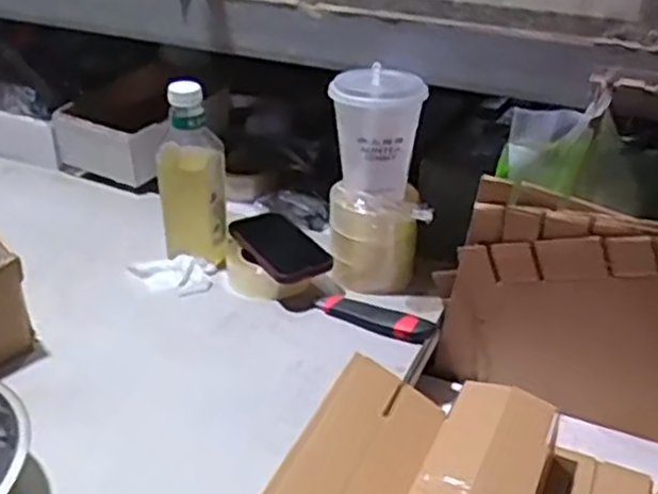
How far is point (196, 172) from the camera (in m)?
0.955
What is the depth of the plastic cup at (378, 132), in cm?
92.7
